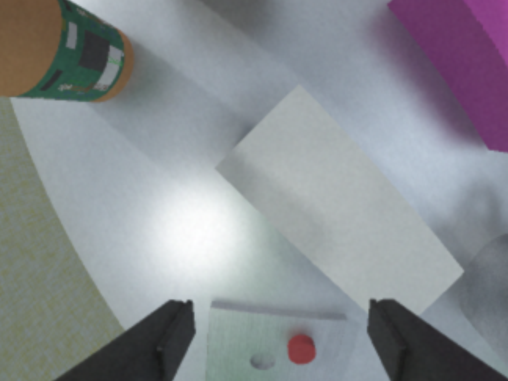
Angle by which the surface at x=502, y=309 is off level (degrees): 88
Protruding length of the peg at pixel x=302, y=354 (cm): 1
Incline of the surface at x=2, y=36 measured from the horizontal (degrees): 66
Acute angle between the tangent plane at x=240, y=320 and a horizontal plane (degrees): 1
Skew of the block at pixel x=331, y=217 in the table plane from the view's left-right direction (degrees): 45
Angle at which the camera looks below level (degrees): 78
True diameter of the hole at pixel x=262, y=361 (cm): 2
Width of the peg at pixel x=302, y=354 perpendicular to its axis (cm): 2
